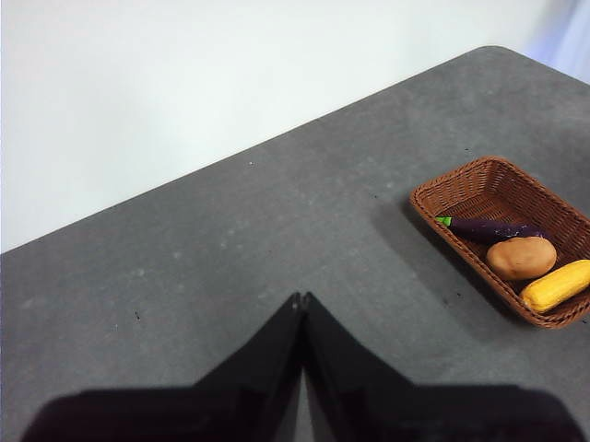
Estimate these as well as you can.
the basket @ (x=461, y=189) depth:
0.74 m
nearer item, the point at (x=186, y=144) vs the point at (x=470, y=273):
the point at (x=470, y=273)
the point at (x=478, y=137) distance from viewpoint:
0.87 m
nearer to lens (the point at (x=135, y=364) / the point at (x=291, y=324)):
the point at (x=291, y=324)
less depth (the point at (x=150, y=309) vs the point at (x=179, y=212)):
the point at (x=150, y=309)
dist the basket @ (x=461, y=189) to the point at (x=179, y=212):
0.53 m
